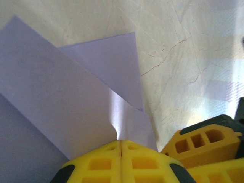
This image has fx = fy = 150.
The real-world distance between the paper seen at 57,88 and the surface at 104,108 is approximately 27 mm.
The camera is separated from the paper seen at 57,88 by 61 mm.
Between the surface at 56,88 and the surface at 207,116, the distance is 228 mm.
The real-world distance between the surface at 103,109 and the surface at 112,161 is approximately 26 mm.
